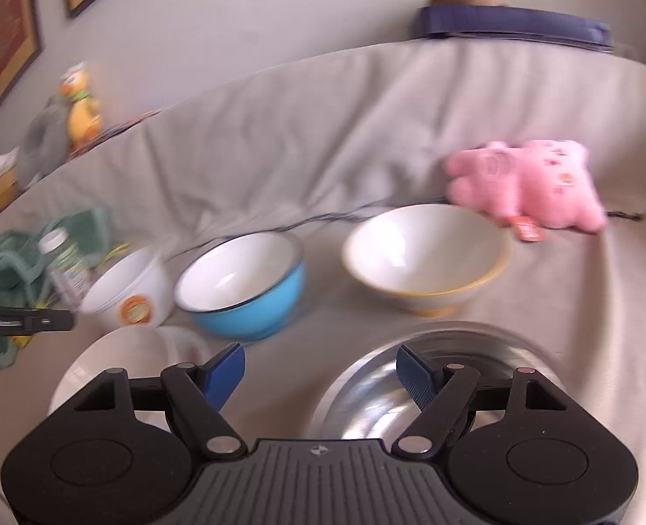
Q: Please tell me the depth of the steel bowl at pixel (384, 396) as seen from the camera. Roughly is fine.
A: 0.21 m.
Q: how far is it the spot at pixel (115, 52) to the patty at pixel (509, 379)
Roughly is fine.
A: I can't see the patty here.
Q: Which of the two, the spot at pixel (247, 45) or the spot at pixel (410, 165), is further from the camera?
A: The spot at pixel (247, 45).
